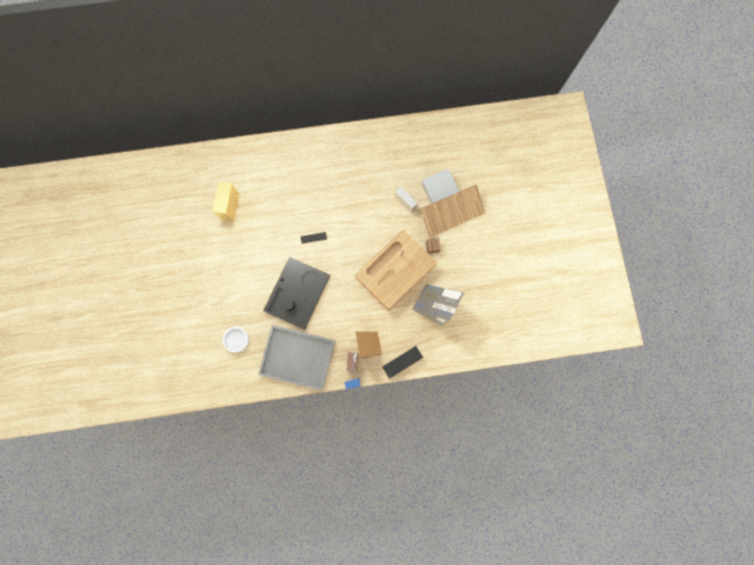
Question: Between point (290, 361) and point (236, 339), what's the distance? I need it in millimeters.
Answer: 145

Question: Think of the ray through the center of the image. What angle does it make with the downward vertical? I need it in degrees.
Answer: 10

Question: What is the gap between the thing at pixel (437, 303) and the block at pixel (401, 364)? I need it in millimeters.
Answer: 74

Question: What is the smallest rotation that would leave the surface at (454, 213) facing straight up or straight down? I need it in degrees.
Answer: 33

